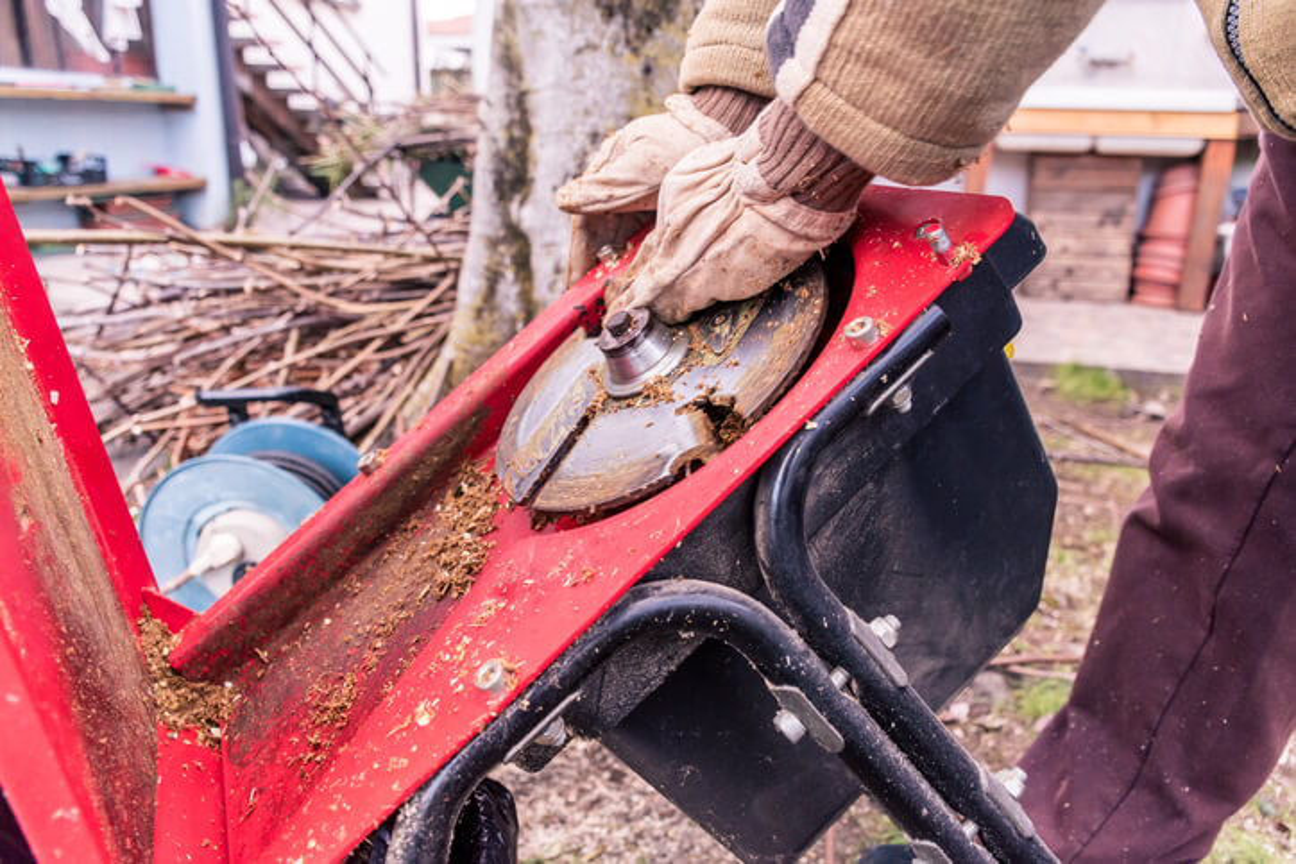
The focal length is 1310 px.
(1) Judge whether the work glove at pixel (740, 217) lies more than 20 inches away from the camera. Yes or no?
Solution: yes
(2) Find the distance between the metal cutting disc at pixel (657, 398) and the camera.
Solution: 34.3 inches
(3) Is it more than 80 inches from the camera to point (969, 610)? Yes or no?
Solution: no
(4) Tell me the distance between the camera and point (1282, 686).
Solution: 38.1 inches
(5) Distance from camera to point (301, 657): does it exceed 20 inches? Yes or no?
Solution: yes
(6) Length of the straight line joining point (962, 535) and point (301, 657)?
Solution: 18.5 inches
